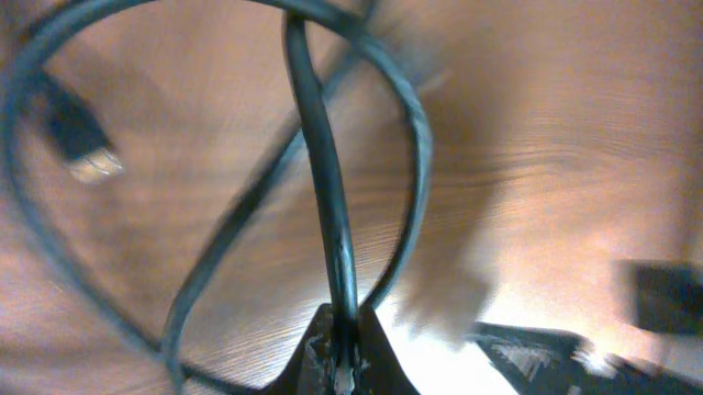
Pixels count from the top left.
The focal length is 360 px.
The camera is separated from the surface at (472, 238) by 10.3 in.
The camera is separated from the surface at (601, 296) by 16.1 in.
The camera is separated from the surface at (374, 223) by 8.2 in.
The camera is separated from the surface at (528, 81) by 10.4 in.
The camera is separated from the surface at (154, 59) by 5.4 in.
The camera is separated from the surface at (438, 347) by 10.3 in.
